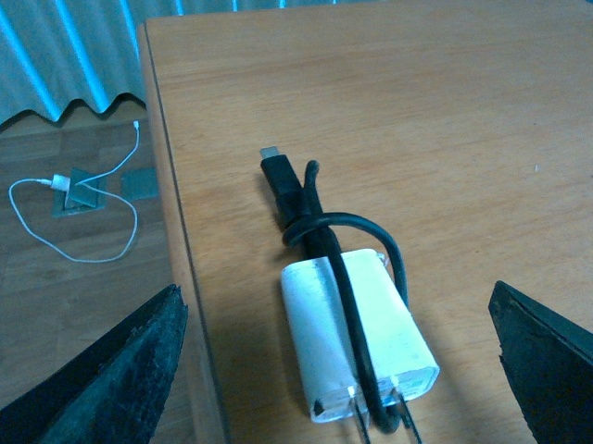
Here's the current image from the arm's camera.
estimated depth of the spot at (572, 379) (millimeters) = 74
depth to the spot at (431, 410) (millimeters) = 122
camera proximity the spot at (285, 51) vs the spot at (338, 191) = spot at (338, 191)
real distance the spot at (572, 379) to the spot at (105, 366) (millimeters) = 92
distant one of the spot at (105, 366), the spot at (352, 54) = spot at (352, 54)
the spot at (69, 260) z-depth (millimeters) = 796
